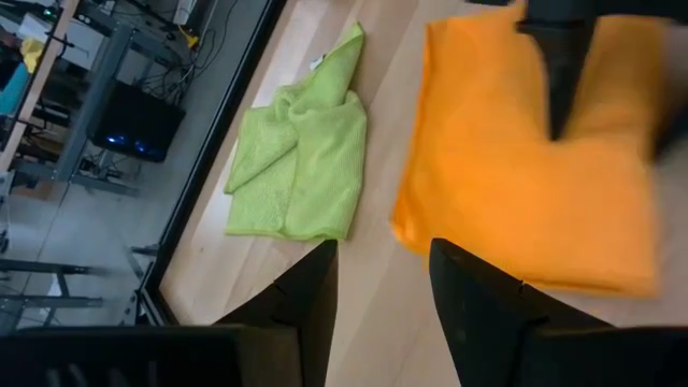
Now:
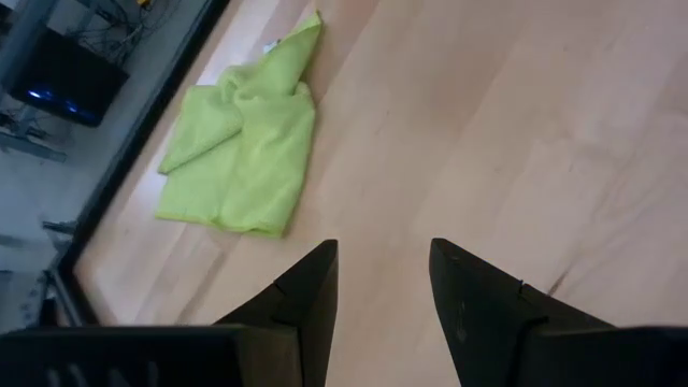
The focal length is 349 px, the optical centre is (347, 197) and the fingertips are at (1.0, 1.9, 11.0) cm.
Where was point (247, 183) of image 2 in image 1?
[308, 193]
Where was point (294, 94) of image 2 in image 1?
[344, 102]
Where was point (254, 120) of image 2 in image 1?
[308, 133]
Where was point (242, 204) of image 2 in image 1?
[305, 213]
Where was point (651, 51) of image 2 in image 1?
out of view
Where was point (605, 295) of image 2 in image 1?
out of view
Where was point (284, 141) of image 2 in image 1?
[339, 149]
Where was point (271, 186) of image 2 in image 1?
[331, 193]
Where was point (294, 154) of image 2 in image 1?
[349, 160]
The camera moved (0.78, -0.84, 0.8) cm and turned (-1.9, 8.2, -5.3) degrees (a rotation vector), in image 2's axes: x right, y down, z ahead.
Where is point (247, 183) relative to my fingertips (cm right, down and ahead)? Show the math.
In image 1: (308, 193)
Lens distortion: small
Without the rotation = (308, 193) rotated by (1.9, -8.2, 5.3) degrees = (257, 175)
Shift in x = 257 - 247 = 10 px
Pixels from centre = 257 - 347 = -90 px
Depth = (focal length * move right - pixels from centre * move ahead) / shift = (349 * 0.78 - (-90) * 0.8) / 10 = (272.22 - (-72)) / 10 = 344.22 / 10 = 34.4 cm
Right of the camera = (x - centre x) * depth / focal length = (247 - 347) * 34.4 / 349 = -9.9 cm
Down from the camera = (y - centre y) * depth / focal length = (183 - 197) * 34.4 / 349 = -1.4 cm
Offset = (right, down, depth) - fingertips = (-9.9, -1.4, 34.4) - (1.0, 1.9, 11.0) = (-10.9, -3.3, 23.4) cm
Between the fingers? no
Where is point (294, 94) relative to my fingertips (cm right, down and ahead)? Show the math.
In image 1: (344, 102)
Lens distortion: small
Without the rotation = (344, 102) rotated by (1.9, -8.2, 5.3) degrees = (303, 86)
Shift in x = 303 - 294 = 9 px, too small to triangulate
Estimated depth: about 33.1 cm
Right of the camera = (x - centre x) * depth / focal length = (294 - 347) * 33.1 / 349 = -5.0 cm
Down from the camera = (y - centre y) * depth / focal length = (94 - 197) * 33.1 / 349 = -9.8 cm
Offset = (right, down, depth) - fingertips = (-5.0, -9.8, 33.1) - (1.0, 1.9, 11.0) = (-6.0, -11.7, 22.1) cm
Between the fingers? no
